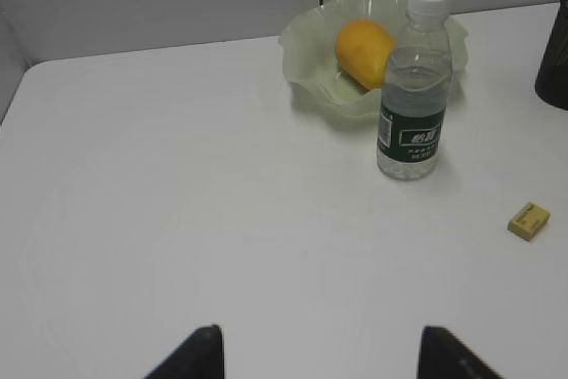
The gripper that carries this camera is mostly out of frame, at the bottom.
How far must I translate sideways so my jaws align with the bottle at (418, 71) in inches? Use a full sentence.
The left/right gap between the gripper fingers and the bottle at (418, 71) measures 3.3 inches right.
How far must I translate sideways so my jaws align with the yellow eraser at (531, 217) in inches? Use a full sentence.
The left/right gap between the gripper fingers and the yellow eraser at (531, 217) measures 7.5 inches right.
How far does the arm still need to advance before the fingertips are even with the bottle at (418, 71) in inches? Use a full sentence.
Moving straight along its axis, the tool tip reaches the level of the bottle at (418, 71) after 13.1 inches.
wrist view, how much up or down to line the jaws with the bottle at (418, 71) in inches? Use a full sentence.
Measured in the wrist cam image, the bottle at (418, 71)'s vertical distance from the end effector's aim line is 1.9 inches up.
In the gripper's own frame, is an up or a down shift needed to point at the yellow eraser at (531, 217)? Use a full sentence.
To aim directly at the yellow eraser at (531, 217), the end effector must shift, in its own frame, down.
